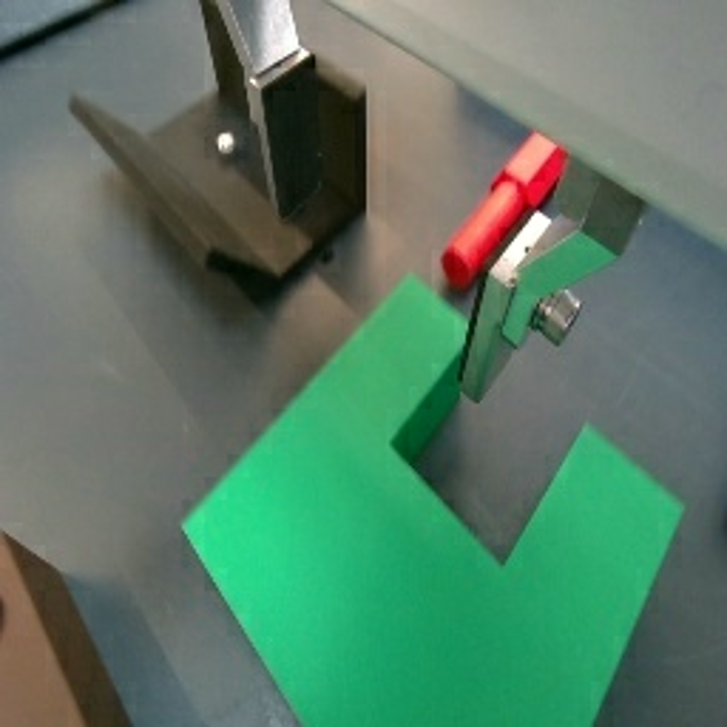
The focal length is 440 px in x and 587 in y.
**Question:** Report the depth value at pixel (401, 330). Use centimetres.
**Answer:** 15.3

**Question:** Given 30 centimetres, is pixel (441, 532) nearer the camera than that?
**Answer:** yes

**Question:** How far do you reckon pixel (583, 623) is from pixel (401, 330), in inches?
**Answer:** 3.2

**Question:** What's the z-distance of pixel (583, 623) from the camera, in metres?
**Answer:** 0.110

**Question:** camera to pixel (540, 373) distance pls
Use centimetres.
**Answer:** 17.8

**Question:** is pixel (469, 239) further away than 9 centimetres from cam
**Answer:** yes

